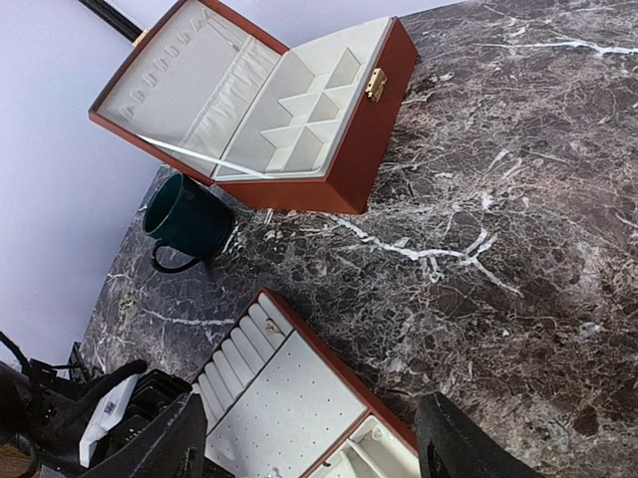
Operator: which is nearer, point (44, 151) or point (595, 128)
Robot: Point (595, 128).
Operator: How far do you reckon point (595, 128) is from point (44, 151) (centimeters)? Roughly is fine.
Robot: ~89 cm.
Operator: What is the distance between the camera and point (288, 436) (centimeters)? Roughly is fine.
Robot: ~22 cm.
